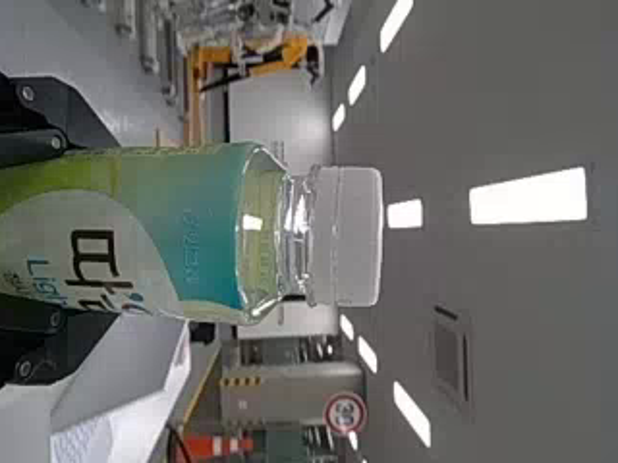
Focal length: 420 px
Tell me the distance from the viewpoint to the spot at pixel (568, 390). In meters, please. A rough figure will do.
It's 2.4 m away.
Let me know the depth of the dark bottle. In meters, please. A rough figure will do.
I can't see the dark bottle here.
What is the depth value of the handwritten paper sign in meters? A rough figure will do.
I can't find the handwritten paper sign in this picture.
